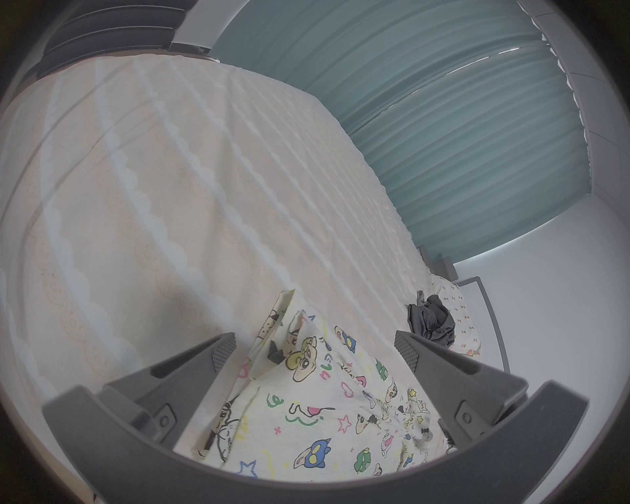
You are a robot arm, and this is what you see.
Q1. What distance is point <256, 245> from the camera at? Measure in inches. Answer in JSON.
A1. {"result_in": 7.2}

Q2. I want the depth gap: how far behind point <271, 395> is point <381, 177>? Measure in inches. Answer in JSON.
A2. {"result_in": 46.4}

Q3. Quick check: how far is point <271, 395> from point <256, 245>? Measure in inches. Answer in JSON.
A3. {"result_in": 5.9}

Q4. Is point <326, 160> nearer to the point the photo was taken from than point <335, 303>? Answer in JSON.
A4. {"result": false}

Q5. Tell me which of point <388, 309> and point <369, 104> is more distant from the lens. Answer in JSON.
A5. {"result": "point <369, 104>"}

